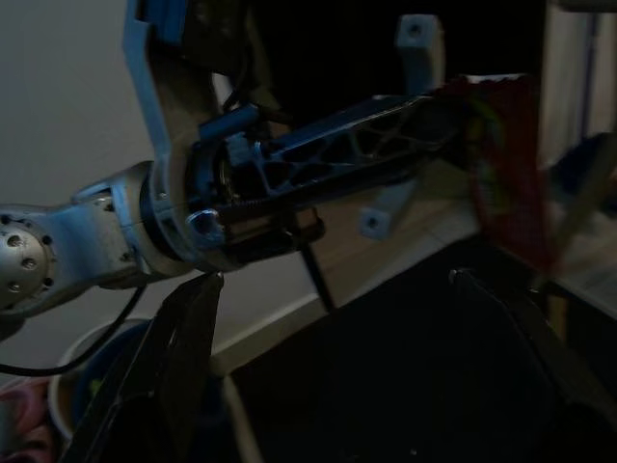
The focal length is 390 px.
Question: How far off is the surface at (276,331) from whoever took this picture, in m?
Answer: 0.939

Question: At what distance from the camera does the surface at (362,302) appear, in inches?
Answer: 36.9

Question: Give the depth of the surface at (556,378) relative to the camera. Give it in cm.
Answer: 6.6

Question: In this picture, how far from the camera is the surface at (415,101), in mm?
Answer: 111

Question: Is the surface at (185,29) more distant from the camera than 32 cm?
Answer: no

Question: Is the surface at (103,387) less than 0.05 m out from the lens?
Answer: no

